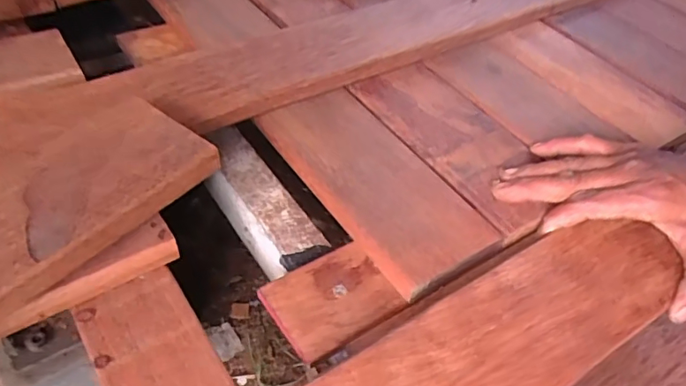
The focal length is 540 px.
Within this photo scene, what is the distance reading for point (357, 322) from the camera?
352mm

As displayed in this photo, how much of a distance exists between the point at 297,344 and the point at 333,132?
0.600 feet

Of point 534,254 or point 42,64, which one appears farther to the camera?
point 42,64

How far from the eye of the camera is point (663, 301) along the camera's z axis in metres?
0.36

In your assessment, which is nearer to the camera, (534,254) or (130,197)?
(130,197)

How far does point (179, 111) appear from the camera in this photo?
0.42 metres

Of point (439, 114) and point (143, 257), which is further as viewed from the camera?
point (439, 114)

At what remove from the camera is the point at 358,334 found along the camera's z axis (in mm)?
348

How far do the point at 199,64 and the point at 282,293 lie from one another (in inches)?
8.74

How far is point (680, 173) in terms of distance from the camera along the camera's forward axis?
1.233ft

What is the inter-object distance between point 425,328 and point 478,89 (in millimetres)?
267

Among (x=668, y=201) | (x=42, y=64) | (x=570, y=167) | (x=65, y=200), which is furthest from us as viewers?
(x=42, y=64)

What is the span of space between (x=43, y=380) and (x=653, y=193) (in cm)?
88.7

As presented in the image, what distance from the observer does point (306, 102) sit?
1.541 ft

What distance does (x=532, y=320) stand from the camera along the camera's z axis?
34.3 centimetres

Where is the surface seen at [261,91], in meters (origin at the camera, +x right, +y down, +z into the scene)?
(-0.067, -0.083, 0.444)

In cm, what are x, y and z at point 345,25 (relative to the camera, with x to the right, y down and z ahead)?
(0.3, -16.1, 52.2)

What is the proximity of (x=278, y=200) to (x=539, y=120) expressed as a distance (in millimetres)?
244

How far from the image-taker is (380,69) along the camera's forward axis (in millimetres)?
498

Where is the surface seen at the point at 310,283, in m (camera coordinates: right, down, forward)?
(-0.022, 0.062, 0.368)

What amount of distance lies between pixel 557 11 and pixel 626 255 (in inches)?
13.26

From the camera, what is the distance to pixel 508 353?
0.33m

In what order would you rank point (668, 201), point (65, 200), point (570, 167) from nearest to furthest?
point (65, 200) → point (668, 201) → point (570, 167)
